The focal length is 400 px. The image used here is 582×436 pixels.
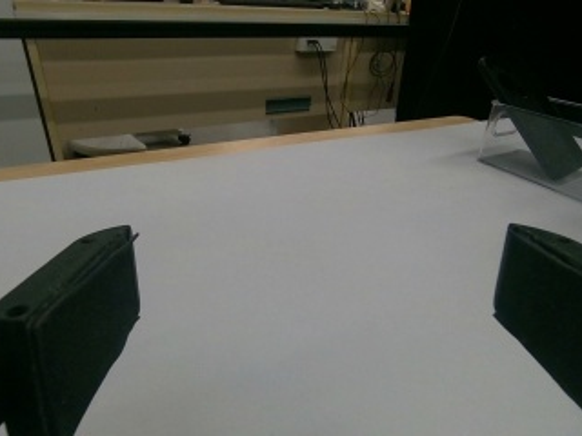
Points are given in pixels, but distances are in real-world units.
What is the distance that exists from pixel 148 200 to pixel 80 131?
1.176 metres

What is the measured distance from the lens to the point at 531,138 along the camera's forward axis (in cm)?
43.7

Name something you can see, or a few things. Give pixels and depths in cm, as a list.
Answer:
- stand (579, 188): 41.0 cm
- case (548, 138): 42.3 cm

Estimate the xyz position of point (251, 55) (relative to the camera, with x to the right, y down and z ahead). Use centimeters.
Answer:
(-14.9, -61.5, 148.4)

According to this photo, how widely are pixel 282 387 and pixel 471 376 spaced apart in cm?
10.0

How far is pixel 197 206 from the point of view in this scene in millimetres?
355

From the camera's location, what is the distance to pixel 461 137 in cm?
58.5

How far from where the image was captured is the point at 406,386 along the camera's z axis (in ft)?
0.663

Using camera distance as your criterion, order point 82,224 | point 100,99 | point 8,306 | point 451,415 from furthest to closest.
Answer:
1. point 100,99
2. point 82,224
3. point 451,415
4. point 8,306

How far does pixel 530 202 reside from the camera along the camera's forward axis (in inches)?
15.89

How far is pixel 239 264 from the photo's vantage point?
11.15 inches

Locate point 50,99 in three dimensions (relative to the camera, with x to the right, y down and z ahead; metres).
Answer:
(-0.781, -0.386, 1.237)

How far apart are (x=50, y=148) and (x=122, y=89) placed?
0.311 m

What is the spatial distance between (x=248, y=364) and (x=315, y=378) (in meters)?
0.036

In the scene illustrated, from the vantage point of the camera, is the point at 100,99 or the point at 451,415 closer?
the point at 451,415

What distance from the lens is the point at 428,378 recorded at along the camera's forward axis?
20.8 centimetres

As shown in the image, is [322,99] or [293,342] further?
[322,99]

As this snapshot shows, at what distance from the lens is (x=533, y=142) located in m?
0.436
